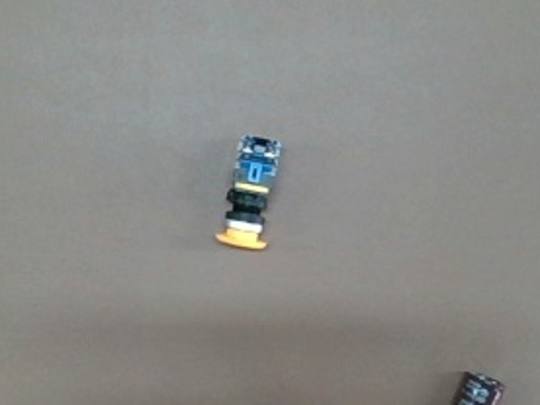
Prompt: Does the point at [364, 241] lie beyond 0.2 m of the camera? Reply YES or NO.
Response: YES

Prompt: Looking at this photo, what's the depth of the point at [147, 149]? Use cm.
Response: Roughly 58.4 cm

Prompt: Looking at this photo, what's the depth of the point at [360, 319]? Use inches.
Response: Roughly 23.5 in

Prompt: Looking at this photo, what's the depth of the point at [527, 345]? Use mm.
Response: Roughly 605 mm

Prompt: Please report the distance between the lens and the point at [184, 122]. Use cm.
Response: Roughly 58.5 cm

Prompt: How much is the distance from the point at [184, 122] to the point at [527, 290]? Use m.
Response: Roughly 0.296 m

